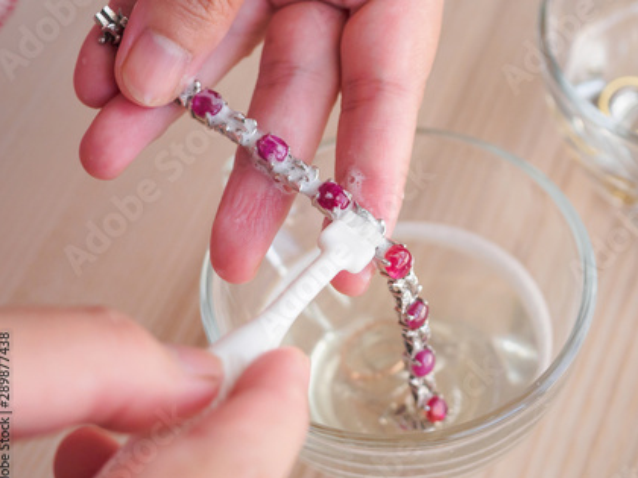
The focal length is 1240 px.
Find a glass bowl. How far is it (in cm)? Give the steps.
Location: (471, 296)
Endpoints: (301, 454), (565, 199)
Apparent span = √((565 - 301)² + (454 - 199)²) = 367 px
Actual span ≈ 9.8 cm
Depth = focal length · actual span / apparent span = 1240 · 9.8 / 367 = 33.1 cm
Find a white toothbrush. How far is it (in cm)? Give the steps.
Location: (296, 296)
Endpoints: (214, 402), (371, 223)
Apparent span = √((371 - 214)² + (402 - 223)²) = 238 px
Actual span ≈ 5.0 cm
Depth = focal length · actual span / apparent span = 1240 · 5.0 / 238 = 26.1 cm
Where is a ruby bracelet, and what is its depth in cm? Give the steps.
Location: (331, 210)
Endpoints: (107, 6), (447, 410)
Apparent span = √((447 - 107)² + (410 - 6)²) = 528 px
Actual span ≈ 12.8 cm
Depth = focal length · actual span / apparent span = 1240 · 12.8 / 528 = 30.1 cm
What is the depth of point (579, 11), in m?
0.394
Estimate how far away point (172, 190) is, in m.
0.372
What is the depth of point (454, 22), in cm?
40.4
